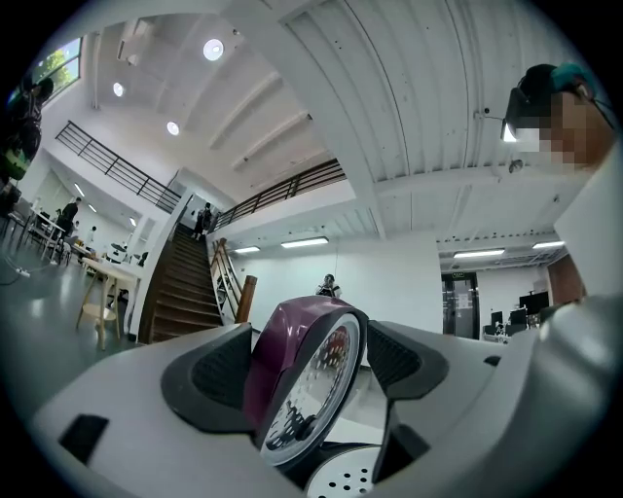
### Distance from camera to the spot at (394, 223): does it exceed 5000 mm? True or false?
false

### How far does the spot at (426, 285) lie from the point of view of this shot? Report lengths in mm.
2037 mm

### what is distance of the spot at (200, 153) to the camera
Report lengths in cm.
465.9 cm

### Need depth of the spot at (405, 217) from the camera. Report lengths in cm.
228.0 cm

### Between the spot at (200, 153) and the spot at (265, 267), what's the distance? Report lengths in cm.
571.7 cm

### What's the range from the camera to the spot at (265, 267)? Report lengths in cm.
425.8 cm

